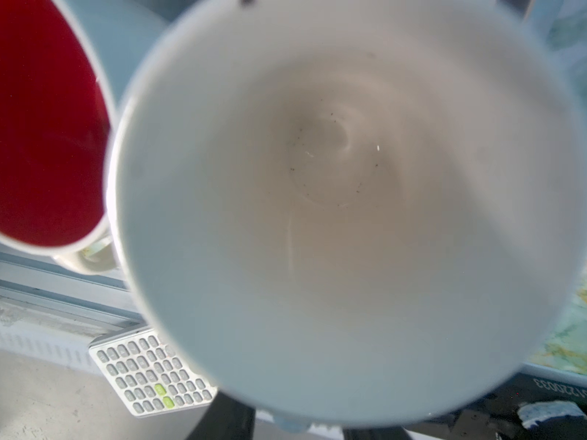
Tell me how far into the scene the surface at (3, 338) sits, measured from the camera.
1) 0.13 m
2) 0.24 m
3) 0.08 m
Answer: 2) 0.24 m
Quick sanity check: the surface at (188, 378) more than 0.3 m out from the camera?
1) Yes
2) No
Answer: 2) No
i need the depth for the surface at (114, 348)
1) 0.20 m
2) 0.30 m
Answer: 1) 0.20 m
Range to the surface at (572, 362)?
1) 1.58 m
2) 0.75 m
3) 0.35 m
4) 0.17 m
Answer: 4) 0.17 m
Which one is more in the foreground, the surface at (22, 93) or the surface at (478, 426)?
1) the surface at (22, 93)
2) the surface at (478, 426)
Answer: 1) the surface at (22, 93)
What's the z-distance of the surface at (579, 344) from the camera?
1) 0.62 m
2) 0.32 m
3) 0.16 m
Answer: 3) 0.16 m
Length of the straight line joining the surface at (3, 338) and the surface at (478, 426)?
1) 0.42 m
2) 0.19 m
Answer: 1) 0.42 m
How far is it from the surface at (114, 348) over to the surface at (188, 378)?
1) 0.06 m
2) 0.11 m
Answer: 1) 0.06 m
